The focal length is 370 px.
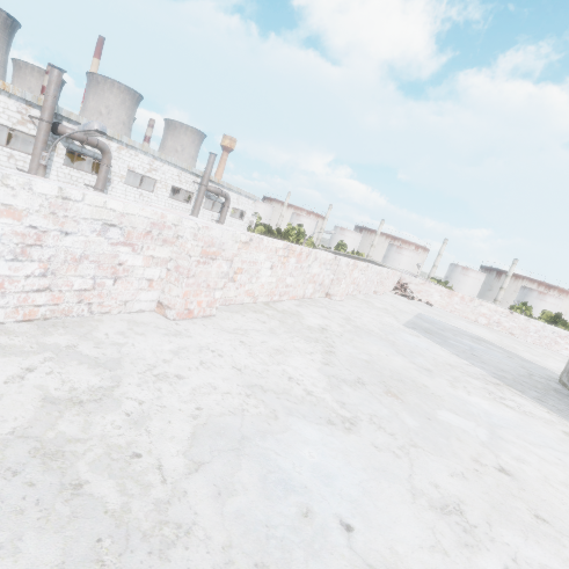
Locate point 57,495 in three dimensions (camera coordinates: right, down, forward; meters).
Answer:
(-0.70, 0.65, 1.09)

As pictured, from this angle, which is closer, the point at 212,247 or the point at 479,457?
the point at 479,457

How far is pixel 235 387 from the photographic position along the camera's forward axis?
2.20 metres

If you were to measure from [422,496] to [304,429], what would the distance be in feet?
2.07

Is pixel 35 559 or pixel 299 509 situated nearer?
pixel 35 559

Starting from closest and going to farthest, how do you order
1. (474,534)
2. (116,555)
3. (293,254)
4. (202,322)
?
(116,555)
(474,534)
(202,322)
(293,254)

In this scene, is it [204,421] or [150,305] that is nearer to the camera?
[204,421]

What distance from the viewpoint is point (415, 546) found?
4.81 feet

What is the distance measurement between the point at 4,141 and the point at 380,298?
38.1 metres

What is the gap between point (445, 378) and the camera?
167 inches

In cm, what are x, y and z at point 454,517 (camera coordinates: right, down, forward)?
(77, 107, 175)

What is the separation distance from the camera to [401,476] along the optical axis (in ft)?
6.29

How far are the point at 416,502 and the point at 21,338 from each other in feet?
6.93

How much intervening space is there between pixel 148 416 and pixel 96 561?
698mm

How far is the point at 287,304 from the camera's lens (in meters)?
5.21

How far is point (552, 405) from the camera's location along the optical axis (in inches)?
190

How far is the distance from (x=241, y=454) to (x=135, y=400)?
56 centimetres

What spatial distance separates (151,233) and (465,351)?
5.83 metres

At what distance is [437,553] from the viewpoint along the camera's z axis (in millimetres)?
1474

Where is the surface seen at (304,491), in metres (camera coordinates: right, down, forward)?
(0.08, 0.85, 1.53)

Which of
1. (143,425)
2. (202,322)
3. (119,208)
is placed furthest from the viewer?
(202,322)

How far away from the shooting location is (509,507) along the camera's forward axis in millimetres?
2021

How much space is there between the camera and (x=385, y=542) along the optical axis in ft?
4.66
